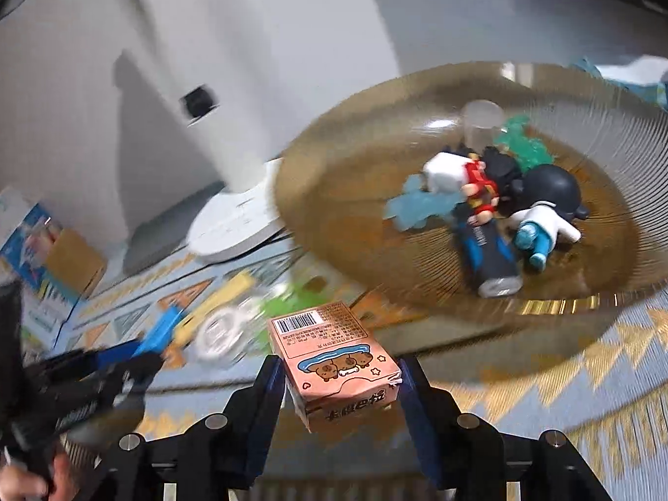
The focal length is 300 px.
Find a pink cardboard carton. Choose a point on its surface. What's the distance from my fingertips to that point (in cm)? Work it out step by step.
Where the fingertips would meet: pixel (339, 369), depth ≈ 12.9 cm
Pink cardboard carton: pixel (340, 372), depth ≈ 10.5 cm
Ahead = object depth − fingertip depth = 10.5 − 12.9 = -2.4 cm
Right of the fingertips ≈ 0.0 cm
Down from the fingertips ≈ -0.5 cm
Distance = √(ahead² + right² + down²) = √((-2.4)² + 0.0² + (-0.5)²) = 2.5 cm
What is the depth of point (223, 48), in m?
0.253
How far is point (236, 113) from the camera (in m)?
0.321
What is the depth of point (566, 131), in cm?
18.1
